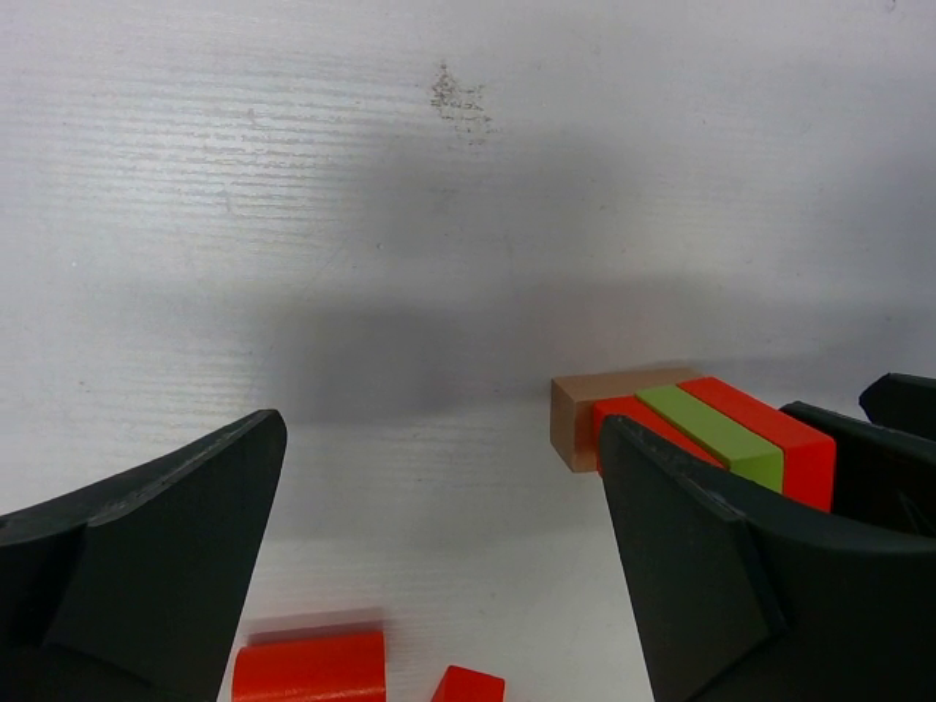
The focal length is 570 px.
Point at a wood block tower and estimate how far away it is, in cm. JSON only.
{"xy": [688, 424], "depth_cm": 14.5}
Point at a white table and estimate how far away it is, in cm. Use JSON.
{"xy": [439, 176], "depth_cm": 16.9}
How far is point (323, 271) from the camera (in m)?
0.17
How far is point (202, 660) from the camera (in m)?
0.11
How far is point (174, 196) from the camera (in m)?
0.16
